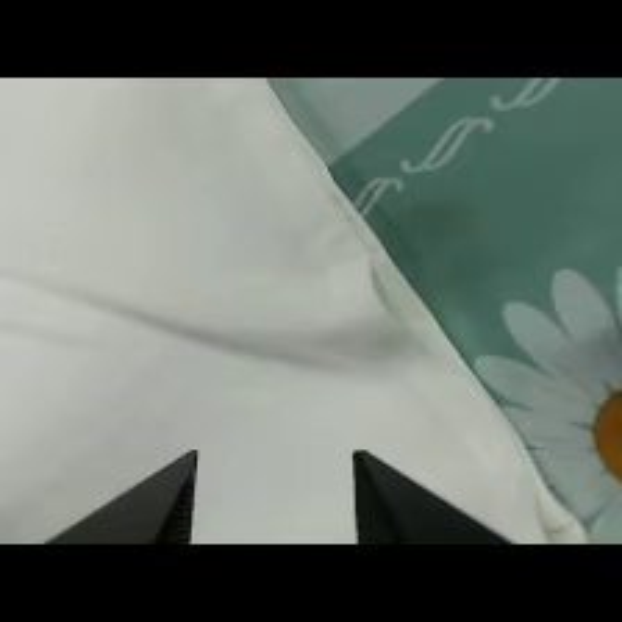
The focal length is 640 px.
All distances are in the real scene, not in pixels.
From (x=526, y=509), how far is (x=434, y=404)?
4.9cm

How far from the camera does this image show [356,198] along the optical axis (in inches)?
9.40

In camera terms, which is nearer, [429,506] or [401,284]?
[429,506]

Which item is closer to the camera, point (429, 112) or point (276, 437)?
point (429, 112)

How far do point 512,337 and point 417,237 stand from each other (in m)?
0.048

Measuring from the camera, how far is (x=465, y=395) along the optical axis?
0.764 feet

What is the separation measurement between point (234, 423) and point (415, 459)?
9.1cm

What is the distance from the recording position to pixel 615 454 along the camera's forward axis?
0.207m

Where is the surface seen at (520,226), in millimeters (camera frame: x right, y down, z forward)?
(81, -39, 207)

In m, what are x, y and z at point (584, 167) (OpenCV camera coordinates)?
(0.095, -0.054, 0.193)

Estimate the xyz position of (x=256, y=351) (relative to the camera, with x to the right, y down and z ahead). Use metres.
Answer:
(-0.006, 0.002, 0.289)

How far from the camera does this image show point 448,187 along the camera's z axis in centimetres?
21.7

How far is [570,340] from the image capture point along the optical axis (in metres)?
0.206

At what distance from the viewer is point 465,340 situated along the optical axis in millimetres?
227

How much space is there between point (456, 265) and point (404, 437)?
73 mm

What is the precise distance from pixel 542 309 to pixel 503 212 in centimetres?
3.4

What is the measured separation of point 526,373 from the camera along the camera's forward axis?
0.217 metres

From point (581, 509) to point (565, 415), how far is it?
35mm

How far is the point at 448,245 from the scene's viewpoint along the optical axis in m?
0.222

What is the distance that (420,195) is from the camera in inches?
8.81

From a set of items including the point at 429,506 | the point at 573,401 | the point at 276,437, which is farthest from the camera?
the point at 276,437

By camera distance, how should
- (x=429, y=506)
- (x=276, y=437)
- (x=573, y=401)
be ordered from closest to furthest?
(x=429, y=506) → (x=573, y=401) → (x=276, y=437)

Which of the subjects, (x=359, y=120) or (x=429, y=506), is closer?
(x=429, y=506)
